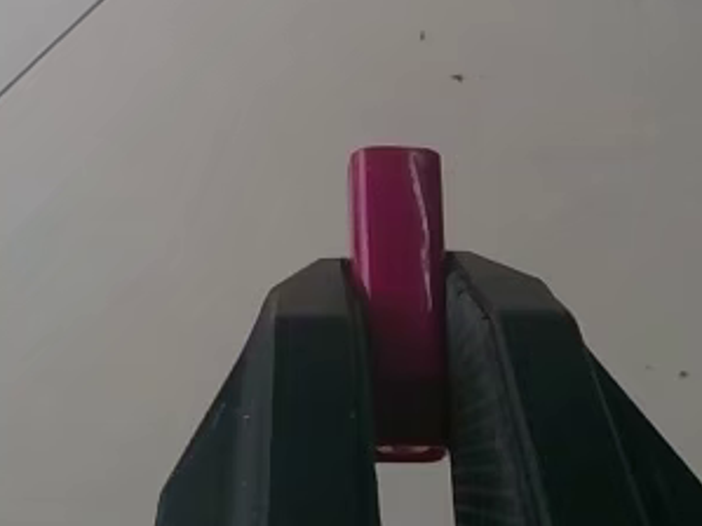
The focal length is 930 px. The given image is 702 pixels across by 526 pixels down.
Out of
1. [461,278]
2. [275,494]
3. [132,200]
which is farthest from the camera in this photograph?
[132,200]

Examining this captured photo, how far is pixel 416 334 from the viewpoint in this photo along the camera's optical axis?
0.091 m

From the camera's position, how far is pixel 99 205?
230 millimetres

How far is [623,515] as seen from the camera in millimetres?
64

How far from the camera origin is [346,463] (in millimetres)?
65

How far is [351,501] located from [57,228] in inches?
7.15

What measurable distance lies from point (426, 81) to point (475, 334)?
0.170 metres

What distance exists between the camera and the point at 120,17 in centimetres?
27.5

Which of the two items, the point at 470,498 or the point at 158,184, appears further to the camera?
the point at 158,184

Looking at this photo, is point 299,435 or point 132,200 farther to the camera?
point 132,200

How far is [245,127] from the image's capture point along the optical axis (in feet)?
0.788

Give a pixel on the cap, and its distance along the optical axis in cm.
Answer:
(397,266), 9.5 cm

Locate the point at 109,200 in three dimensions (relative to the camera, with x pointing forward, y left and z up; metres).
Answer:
(0.231, 0.061, 0.016)

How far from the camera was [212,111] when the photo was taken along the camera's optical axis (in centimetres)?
24.6

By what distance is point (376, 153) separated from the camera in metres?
0.100

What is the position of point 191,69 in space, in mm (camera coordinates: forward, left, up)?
(257, 45, 55)

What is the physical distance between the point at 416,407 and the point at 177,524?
3.0 cm
